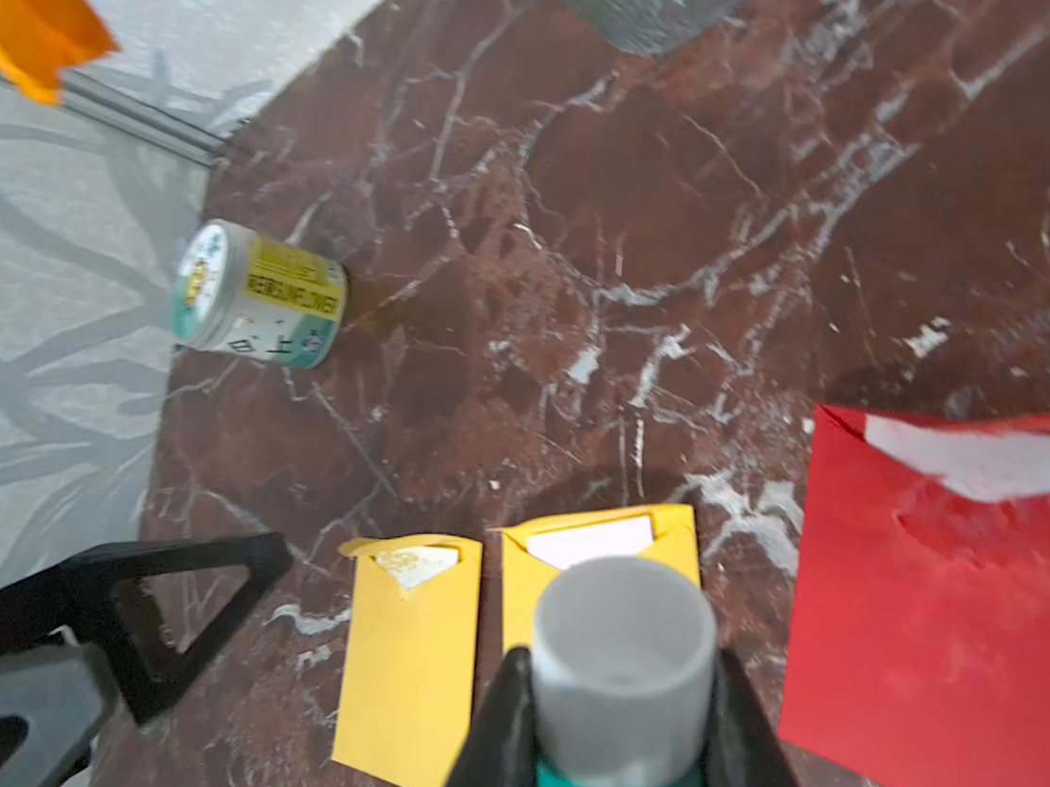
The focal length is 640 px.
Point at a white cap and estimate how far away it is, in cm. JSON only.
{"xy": [627, 630], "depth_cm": 7.8}
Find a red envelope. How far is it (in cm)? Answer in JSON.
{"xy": [1000, 650], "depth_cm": 19.1}
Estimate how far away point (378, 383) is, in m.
0.426
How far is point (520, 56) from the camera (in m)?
0.423
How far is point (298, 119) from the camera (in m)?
0.619
